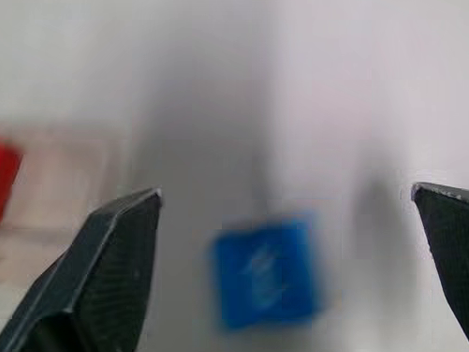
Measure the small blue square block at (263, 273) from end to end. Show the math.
Actual size ≈ 3.1 cm
Edge pixels: (216, 278), (313, 268)
Apparent size = √((313 - 216)² + (278 - 268)²) = 98 px
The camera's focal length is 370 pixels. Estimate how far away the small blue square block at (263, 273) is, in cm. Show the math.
Depth = focal length · actual size / apparent size = 370 · 3.1 / 98 = 11.7 cm
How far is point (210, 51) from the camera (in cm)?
15.3
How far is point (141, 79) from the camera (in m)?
0.154
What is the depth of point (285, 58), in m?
0.147
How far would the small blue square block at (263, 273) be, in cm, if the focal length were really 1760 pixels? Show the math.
Depth = focal length · actual size / apparent size = 1760 · 3.1 / 98 = 55.7 cm
